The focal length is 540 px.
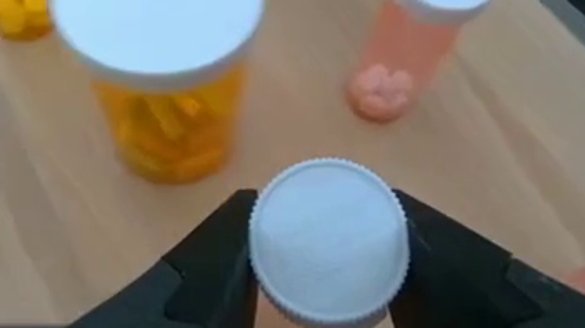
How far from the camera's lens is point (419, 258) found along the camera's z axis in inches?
3.43

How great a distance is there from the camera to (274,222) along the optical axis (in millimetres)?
90

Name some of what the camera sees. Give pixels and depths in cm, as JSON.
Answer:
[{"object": "pink bottle", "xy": [420, 29], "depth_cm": 13.9}, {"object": "white-capped bottle", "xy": [324, 242], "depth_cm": 9.0}]

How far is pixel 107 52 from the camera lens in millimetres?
104

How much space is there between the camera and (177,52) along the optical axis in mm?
107

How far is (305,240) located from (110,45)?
54mm

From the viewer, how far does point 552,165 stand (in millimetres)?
184

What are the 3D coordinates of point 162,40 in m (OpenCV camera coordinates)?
(-0.026, -0.025, 0.107)

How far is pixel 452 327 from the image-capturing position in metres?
0.077

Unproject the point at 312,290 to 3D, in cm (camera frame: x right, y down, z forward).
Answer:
(0.3, 2.0, 8.7)

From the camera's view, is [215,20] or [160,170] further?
[160,170]

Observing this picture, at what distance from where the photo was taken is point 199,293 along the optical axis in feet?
0.223

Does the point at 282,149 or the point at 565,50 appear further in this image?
the point at 565,50

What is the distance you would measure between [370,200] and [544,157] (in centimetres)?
11.6

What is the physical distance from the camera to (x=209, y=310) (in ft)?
0.212

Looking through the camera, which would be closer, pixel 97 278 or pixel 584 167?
pixel 97 278

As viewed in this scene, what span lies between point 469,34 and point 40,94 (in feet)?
0.499
